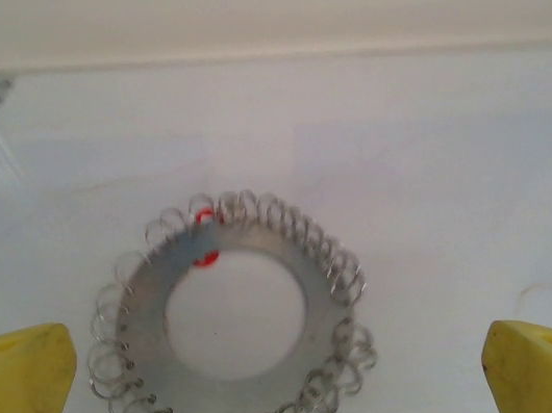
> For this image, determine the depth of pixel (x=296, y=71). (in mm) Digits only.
426
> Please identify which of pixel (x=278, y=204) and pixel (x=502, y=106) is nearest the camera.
pixel (x=278, y=204)
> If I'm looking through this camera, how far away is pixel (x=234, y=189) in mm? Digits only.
313
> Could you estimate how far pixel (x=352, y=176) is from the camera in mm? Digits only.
323
